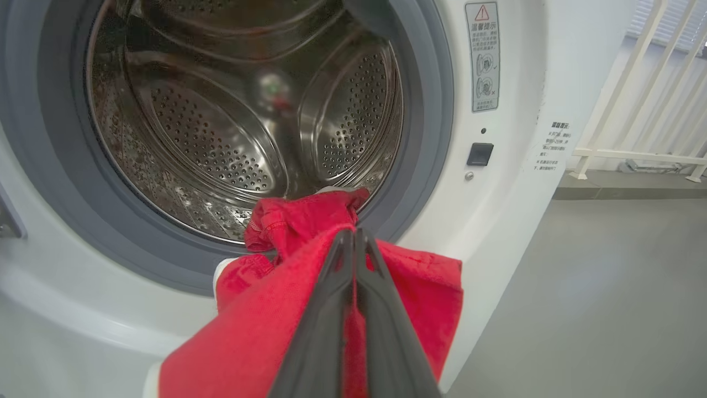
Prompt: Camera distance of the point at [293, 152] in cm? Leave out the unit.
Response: 57.5

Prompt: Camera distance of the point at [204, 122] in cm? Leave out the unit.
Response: 52.4

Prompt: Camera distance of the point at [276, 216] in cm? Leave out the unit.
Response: 29.0

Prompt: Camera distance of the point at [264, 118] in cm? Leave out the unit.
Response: 52.9

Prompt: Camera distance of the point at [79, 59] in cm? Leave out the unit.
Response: 20.7

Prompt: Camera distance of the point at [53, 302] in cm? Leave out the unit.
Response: 24.4

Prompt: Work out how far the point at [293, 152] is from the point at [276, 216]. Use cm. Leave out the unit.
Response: 31.6

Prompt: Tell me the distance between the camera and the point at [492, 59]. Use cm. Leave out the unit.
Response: 21.3

